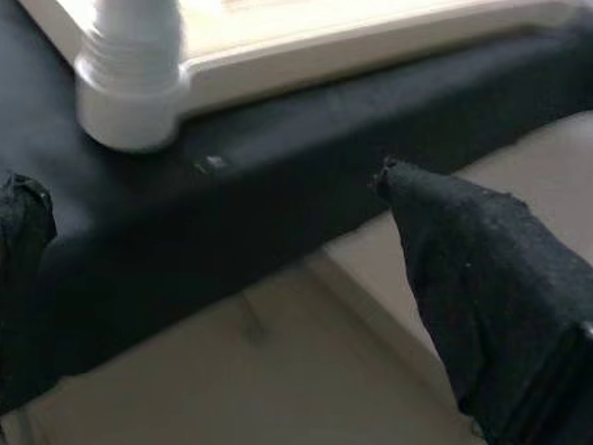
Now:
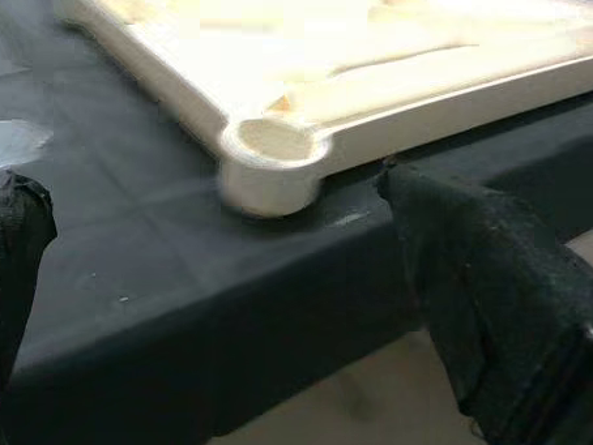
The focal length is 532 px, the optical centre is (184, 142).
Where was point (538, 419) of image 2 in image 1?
on the gripper
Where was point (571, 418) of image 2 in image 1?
on the gripper
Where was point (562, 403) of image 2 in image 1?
on the gripper
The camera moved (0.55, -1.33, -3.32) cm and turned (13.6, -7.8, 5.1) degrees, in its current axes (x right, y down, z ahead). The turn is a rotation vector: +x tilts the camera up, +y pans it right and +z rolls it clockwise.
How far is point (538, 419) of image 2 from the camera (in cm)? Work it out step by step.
Match in image 1: it moves with the camera, so can't triangulate
Depth by eye ~ 6.3 cm
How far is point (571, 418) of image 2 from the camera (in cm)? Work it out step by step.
Match in image 1: it moves with the camera, so can't triangulate
Depth by eye ~ 6.1 cm
